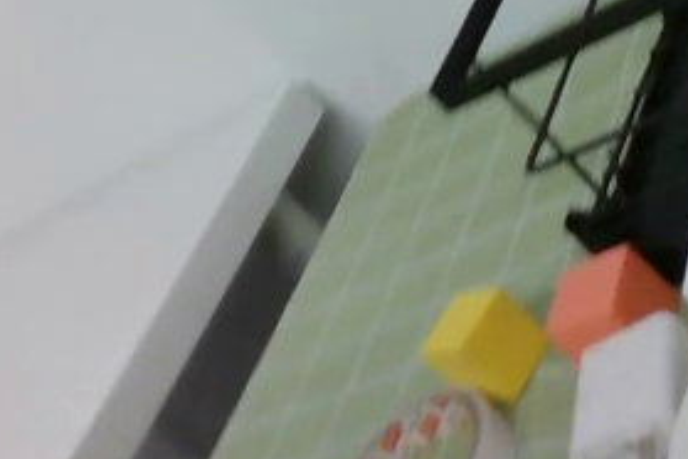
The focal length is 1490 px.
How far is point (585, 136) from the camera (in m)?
0.690
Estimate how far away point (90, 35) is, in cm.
110.4
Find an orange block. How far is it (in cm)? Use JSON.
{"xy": [612, 289], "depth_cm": 56.7}
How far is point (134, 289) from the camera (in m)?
0.984
